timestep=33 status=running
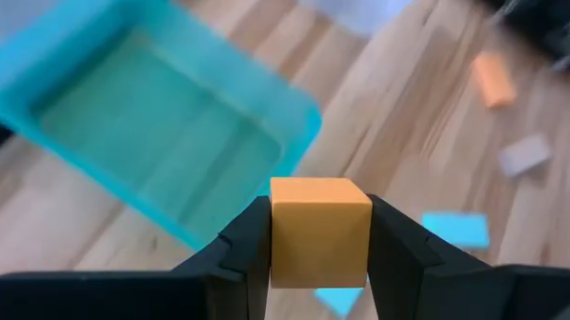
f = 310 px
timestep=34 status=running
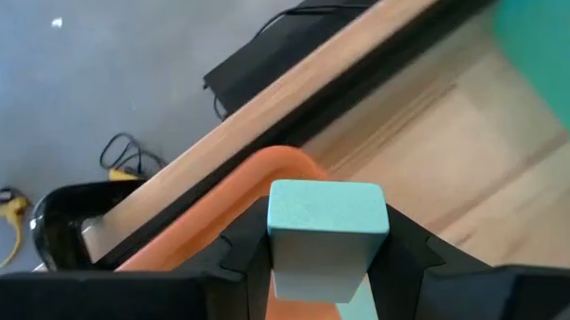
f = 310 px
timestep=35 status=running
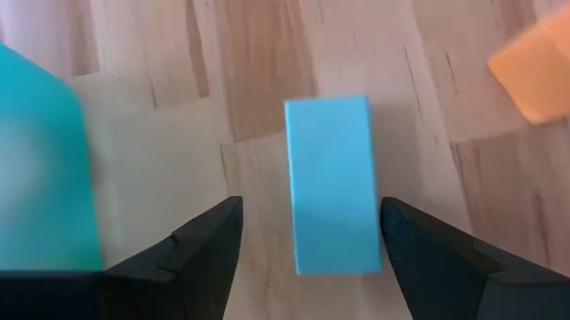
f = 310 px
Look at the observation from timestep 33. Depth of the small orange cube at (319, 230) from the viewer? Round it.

9 centimeters

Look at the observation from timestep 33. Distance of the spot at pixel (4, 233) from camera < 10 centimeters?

No

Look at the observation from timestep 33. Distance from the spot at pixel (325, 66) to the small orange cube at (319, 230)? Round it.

25 centimeters

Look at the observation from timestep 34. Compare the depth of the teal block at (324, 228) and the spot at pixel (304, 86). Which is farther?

The spot at pixel (304, 86)

